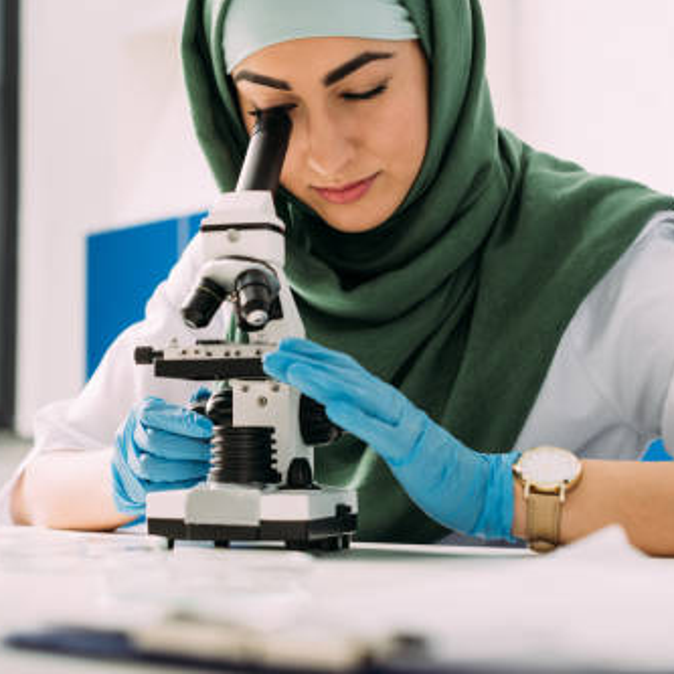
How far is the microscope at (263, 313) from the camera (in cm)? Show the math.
Endpoints: (266, 109), (294, 549)
Actual span ≈ 38.6 cm
Apparent span = sqrt((294 - 266)^2 + (549 - 109)^2) = 441 px
Focal length ≈ 1220 px
Distance = focal length * actual span / apparent span = 1220 * 38.6 / 441 = 106.8 cm
